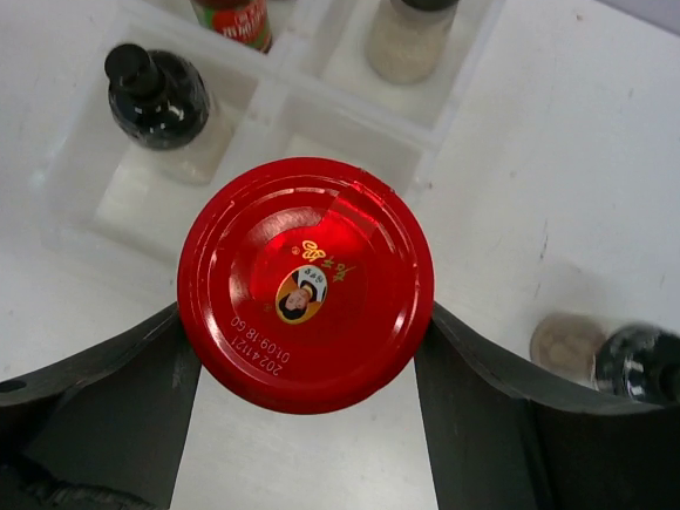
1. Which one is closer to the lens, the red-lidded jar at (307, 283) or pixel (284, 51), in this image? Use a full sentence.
Weighing the red-lidded jar at (307, 283) against pixel (284, 51) for camera distance, the nearer is the red-lidded jar at (307, 283).
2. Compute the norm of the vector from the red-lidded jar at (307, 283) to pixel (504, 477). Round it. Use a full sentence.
Measured in 3D, the distance from the red-lidded jar at (307, 283) to pixel (504, 477) is 6 cm.
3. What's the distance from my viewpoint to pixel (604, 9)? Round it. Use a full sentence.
Pixel (604, 9) sits 41 cm from the camera.
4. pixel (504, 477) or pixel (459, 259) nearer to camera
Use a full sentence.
Checking pixel (504, 477) against pixel (459, 259), the one with less depth is pixel (504, 477).
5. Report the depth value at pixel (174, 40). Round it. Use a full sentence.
In camera coordinates, pixel (174, 40) has a depth of 31 cm.
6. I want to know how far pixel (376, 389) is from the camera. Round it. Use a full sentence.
The image puts pixel (376, 389) at a depth of 12 cm.
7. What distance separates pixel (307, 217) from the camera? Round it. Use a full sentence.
The camera sees pixel (307, 217) at a depth of 12 cm.
